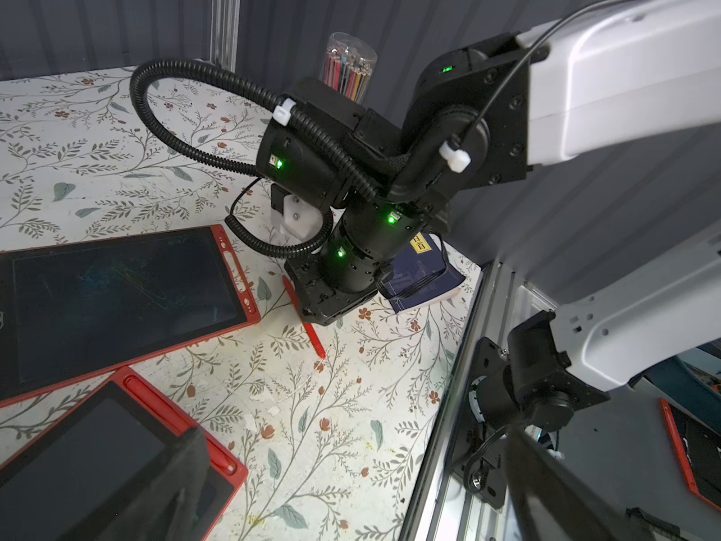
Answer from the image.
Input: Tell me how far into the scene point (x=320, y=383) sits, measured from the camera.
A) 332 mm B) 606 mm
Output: A) 332 mm
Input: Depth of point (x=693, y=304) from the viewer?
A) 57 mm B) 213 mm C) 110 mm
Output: B) 213 mm
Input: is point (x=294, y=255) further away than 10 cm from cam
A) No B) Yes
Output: B) Yes
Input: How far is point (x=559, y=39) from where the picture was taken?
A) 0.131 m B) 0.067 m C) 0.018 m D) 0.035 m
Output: A) 0.131 m
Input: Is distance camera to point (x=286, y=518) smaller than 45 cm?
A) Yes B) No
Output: A) Yes
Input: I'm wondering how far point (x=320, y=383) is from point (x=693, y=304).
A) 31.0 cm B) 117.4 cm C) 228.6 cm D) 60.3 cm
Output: A) 31.0 cm
